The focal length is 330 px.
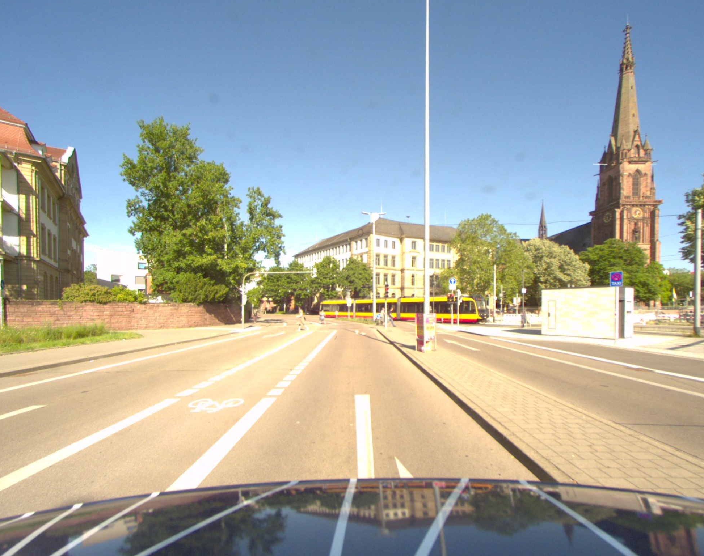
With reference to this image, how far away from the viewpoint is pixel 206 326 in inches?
1266

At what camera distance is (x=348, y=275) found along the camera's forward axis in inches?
2699

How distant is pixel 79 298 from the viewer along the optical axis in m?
23.0

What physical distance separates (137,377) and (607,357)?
50.0 feet

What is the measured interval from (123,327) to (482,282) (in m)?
59.0

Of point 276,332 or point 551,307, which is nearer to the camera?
point 551,307

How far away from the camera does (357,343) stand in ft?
53.7

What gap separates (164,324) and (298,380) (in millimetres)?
24784

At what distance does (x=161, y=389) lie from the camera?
7287mm

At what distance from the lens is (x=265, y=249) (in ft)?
120

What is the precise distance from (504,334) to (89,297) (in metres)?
28.9

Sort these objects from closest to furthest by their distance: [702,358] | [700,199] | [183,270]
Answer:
[702,358]
[183,270]
[700,199]

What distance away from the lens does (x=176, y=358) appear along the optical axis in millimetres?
12305

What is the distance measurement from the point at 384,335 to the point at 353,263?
171 feet

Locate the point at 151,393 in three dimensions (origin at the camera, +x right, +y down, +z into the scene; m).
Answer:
(-4.34, 2.50, 6.94)

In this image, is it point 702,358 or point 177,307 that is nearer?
point 702,358

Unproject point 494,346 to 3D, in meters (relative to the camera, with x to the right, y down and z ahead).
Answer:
(6.52, 3.16, 14.78)

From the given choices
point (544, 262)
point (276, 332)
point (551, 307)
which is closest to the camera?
point (551, 307)

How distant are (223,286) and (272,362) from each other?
2363 cm

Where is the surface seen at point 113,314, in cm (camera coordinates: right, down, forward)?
(-1773, 284, 2451)

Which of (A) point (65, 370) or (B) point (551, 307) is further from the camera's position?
(B) point (551, 307)

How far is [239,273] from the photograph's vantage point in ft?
118

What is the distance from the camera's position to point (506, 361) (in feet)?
33.5
